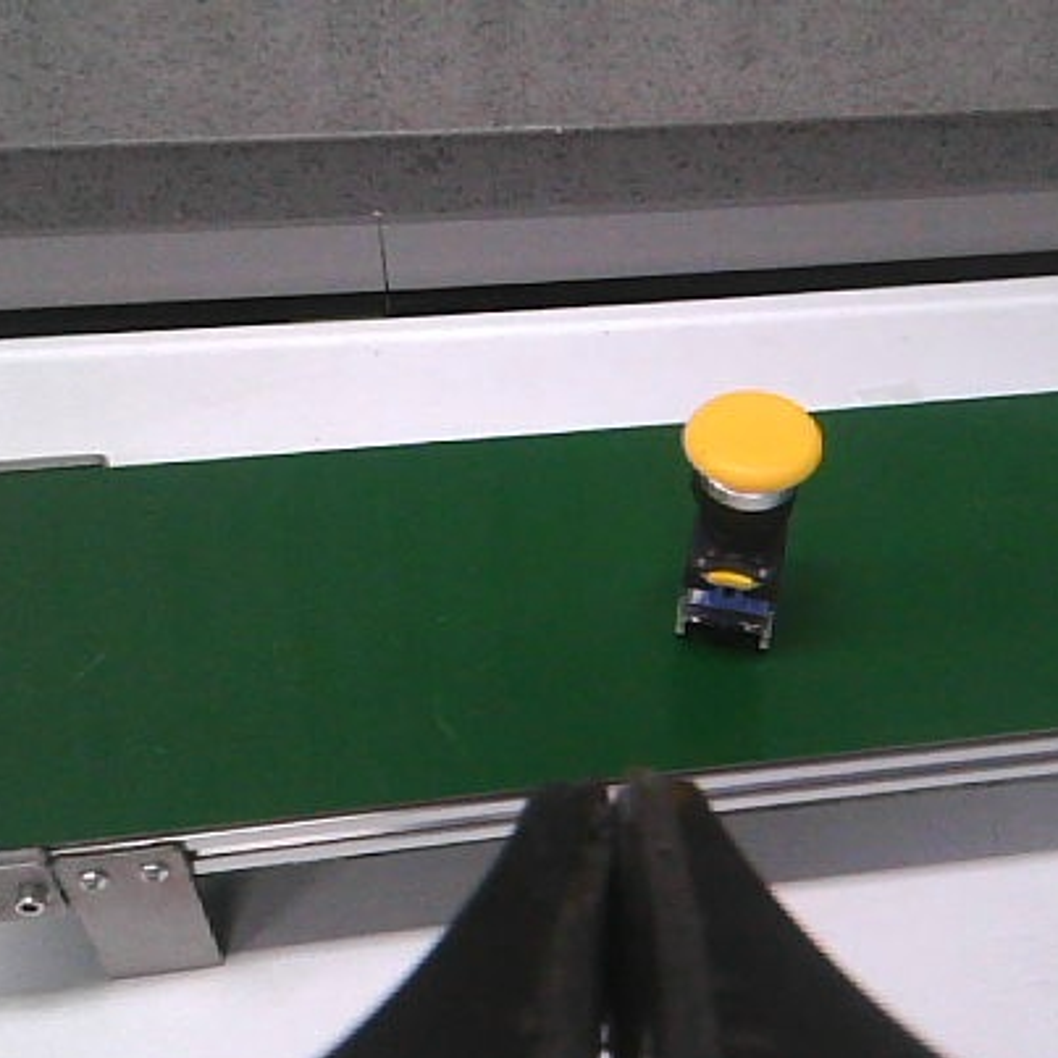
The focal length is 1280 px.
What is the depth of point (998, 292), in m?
0.638
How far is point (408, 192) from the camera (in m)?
0.558
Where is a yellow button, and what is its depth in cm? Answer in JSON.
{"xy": [752, 439], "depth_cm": 34.5}
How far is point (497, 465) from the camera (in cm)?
44.5
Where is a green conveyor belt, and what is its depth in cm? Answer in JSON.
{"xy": [87, 655], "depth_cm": 38.4}
